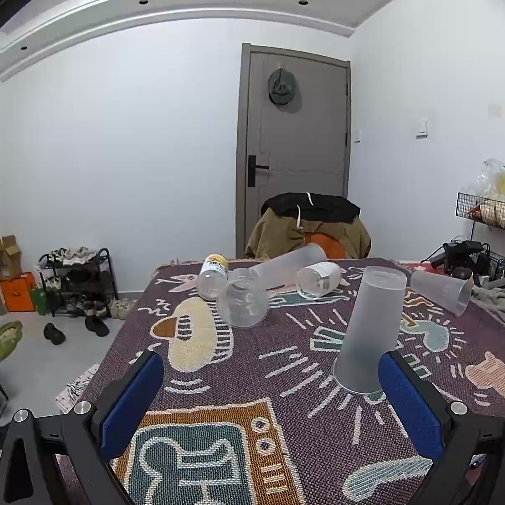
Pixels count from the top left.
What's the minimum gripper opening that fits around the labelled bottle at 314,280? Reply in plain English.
Maybe 70 mm.
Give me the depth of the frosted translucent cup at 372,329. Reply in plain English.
It's about 269 mm away.
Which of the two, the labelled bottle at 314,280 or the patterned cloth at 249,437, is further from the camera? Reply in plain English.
My answer is the labelled bottle.
